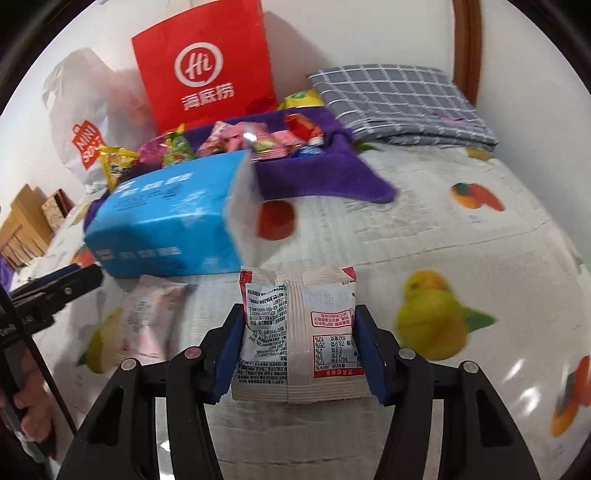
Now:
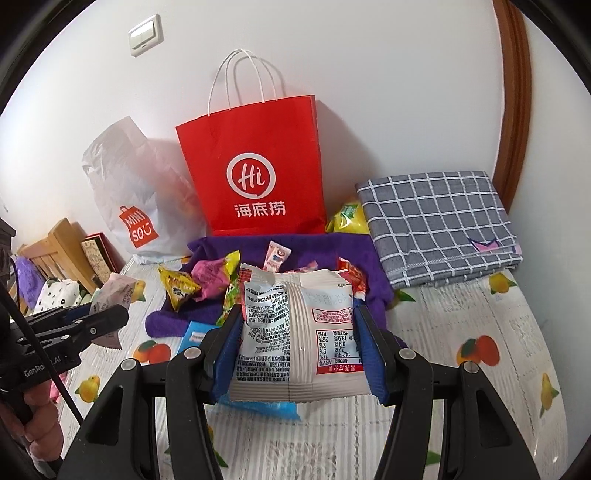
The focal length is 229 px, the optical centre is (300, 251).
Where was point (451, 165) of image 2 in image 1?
[404, 60]
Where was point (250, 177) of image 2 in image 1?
[198, 64]
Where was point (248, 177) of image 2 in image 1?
[195, 66]
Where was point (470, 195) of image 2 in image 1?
[429, 84]
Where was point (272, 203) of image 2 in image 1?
[219, 87]
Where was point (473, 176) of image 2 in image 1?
[430, 70]
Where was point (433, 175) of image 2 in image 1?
[387, 66]
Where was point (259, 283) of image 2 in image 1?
moved
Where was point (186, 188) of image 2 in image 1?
[137, 100]
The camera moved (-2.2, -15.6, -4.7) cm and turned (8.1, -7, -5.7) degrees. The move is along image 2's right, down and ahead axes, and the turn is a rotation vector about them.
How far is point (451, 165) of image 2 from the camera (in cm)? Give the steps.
Match in image 1: (404, 60)
Lens distortion: too large to triangulate
Depth by eye ≈ 41.0 cm
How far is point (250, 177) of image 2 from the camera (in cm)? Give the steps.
Match in image 1: (198, 64)
Lens distortion: too large to triangulate
Depth by eye ≈ 35.5 cm
